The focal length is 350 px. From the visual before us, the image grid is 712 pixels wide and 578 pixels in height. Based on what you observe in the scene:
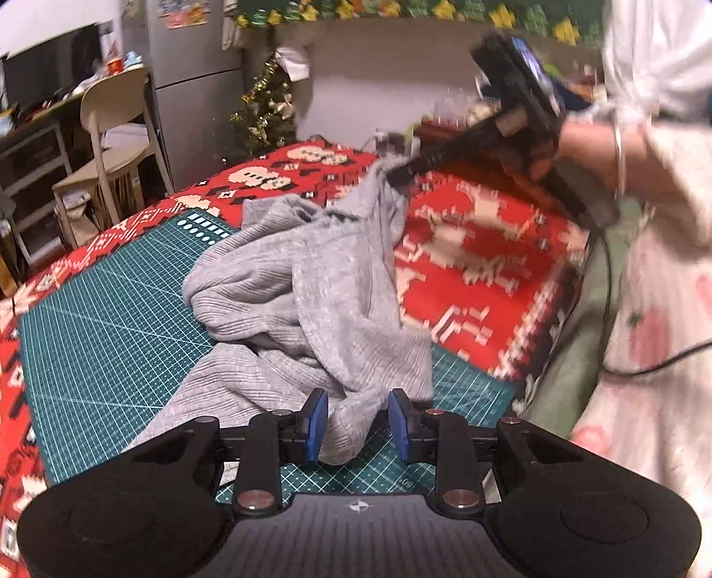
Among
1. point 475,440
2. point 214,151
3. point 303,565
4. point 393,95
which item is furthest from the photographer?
point 214,151

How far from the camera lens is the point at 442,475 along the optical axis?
66 millimetres

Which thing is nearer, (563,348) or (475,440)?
(475,440)

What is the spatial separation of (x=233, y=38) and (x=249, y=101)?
343 millimetres

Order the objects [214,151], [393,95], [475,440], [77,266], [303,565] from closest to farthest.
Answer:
[303,565] < [475,440] < [77,266] < [393,95] < [214,151]

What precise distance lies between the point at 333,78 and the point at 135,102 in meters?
0.825

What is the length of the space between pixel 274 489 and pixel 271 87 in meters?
1.745

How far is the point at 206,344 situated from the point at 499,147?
0.925ft

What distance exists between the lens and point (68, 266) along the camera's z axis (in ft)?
1.176

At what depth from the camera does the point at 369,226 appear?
283 millimetres

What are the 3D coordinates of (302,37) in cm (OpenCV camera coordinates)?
(-23.2, -110.1, 121.4)

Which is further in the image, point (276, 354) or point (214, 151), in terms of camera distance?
point (214, 151)

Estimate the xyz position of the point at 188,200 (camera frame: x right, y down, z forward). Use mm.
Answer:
(-250, -136, 471)

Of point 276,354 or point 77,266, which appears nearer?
point 276,354

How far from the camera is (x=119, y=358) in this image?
241mm

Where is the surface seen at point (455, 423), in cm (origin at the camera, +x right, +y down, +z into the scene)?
(2.9, 3.8, 9.3)

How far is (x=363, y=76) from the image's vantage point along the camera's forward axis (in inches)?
48.96

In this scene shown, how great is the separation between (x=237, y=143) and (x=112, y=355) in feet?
5.489

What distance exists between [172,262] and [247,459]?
33.3 centimetres

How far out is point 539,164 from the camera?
0.235m

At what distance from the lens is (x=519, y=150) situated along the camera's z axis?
24.0 centimetres

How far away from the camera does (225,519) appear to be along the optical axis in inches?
1.97

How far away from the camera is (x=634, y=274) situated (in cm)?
19.1
